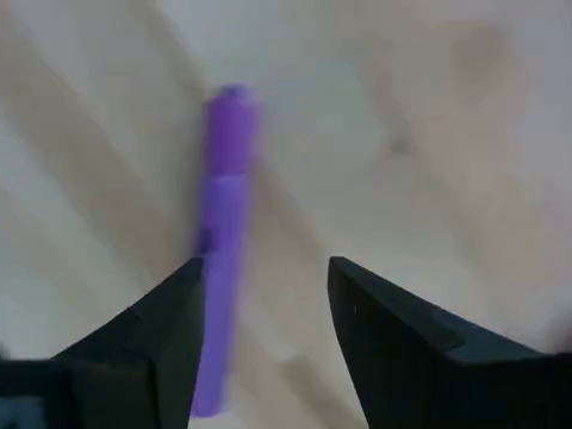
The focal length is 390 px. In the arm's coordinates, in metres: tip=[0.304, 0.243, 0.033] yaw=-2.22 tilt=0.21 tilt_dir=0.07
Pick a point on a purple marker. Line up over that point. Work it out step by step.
Purple marker: pixel (219, 238)
Going straight down, the gripper lands at: (280, 235)
Gap right in the picture ≈ -0.021 m
Gap up in the picture ≈ 0.003 m
Picture right, in the arm's axes = (cos(yaw), sin(yaw)) = (cos(-2.22), sin(-2.22)) = (-0.605, -0.797)
Picture up, in the arm's axes = (-sin(yaw), cos(yaw)) = (0.797, -0.605)
Move = gap right · picture right + gap up · picture up = -0.021 · (-0.605, -0.797) + 0.003 · (0.797, -0.605) = (0.015, 0.015) m
Target = tip + move = (0.304, 0.243) + (0.015, 0.015) = (0.319, 0.258) m
Distance to move = √(0.015² + 0.015²) = 0.021 m
Lined up already (within 0.02 m)? 0.021 ≥ 0.02, so no
